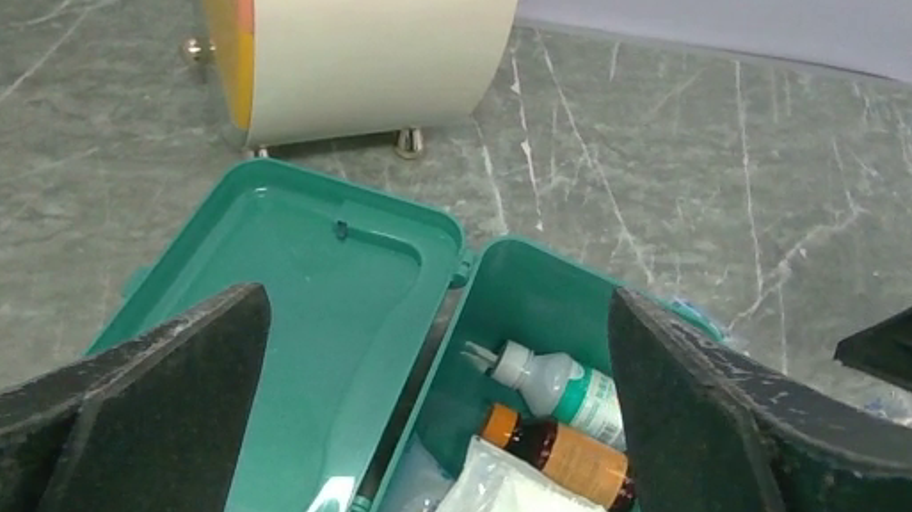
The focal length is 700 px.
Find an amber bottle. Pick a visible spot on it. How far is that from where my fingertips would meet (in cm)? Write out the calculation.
Where the fingertips would meet: at (469, 305), depth ~ 14.9 cm
Amber bottle: at (575, 461), depth ~ 42.1 cm
Forward = object depth - fingertip depth = 42.1 - 14.9 = 27.2 cm
Right of the fingertips ~ 6.6 cm
Down from the fingertips ~ 12.9 cm
Total distance = sqrt(forward**2 + right**2 + down**2) = sqrt(27.2**2 + 6.6**2 + 12.9**2) = 30.8 cm
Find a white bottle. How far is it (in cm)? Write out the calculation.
Pixel: (562, 390)
Edges: (538, 414), (563, 354)
Apparent size = sqrt((563 - 538)**2 + (414 - 354)**2) = 65 px
Real size ~ 4.3 cm
Depth = focal length * real size / apparent size = 700 * 4.3 / 65 = 46.3 cm
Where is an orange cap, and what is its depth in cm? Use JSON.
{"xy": [498, 427], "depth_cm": 43.0}
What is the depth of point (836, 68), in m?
0.838
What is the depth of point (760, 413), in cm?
7.9
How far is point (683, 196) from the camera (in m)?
0.639
